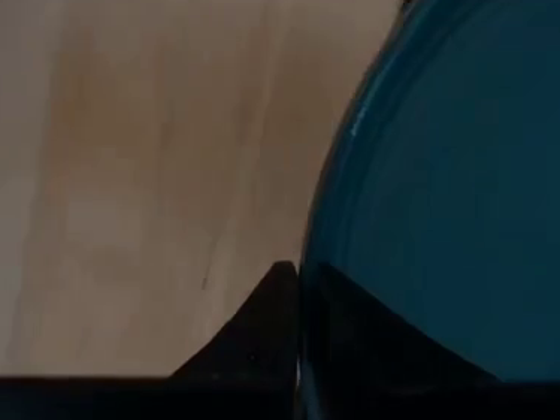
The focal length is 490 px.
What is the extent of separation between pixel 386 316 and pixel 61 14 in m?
0.176

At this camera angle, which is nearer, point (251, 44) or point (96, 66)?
point (96, 66)

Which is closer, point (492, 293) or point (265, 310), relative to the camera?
point (265, 310)

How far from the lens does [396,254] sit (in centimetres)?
12.3

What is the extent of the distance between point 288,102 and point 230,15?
0.048 m

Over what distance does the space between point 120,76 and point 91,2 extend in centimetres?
3.0

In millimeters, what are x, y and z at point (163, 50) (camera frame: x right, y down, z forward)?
(-50, -69, 205)

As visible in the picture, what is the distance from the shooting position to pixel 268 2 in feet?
0.717

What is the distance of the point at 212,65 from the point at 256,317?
164 millimetres

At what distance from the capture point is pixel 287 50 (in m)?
0.229

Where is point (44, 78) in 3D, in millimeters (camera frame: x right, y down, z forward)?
(-95, -53, 189)

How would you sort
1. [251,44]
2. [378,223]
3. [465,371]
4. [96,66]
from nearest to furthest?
1. [465,371]
2. [378,223]
3. [96,66]
4. [251,44]

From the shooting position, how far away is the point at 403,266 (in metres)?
0.124

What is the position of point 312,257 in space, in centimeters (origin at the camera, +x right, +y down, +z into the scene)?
(0.7, 1.0, 10.4)

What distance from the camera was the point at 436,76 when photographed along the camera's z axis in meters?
0.115

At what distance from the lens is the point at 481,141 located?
12.4 cm

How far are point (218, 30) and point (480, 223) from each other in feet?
0.468

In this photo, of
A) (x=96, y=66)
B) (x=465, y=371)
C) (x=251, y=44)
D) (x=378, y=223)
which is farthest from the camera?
(x=251, y=44)

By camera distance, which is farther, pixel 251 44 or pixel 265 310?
pixel 251 44

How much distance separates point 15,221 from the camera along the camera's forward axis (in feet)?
0.651

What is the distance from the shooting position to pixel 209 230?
0.236m

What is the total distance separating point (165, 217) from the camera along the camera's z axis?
0.225 meters

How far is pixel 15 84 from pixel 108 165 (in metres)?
0.048
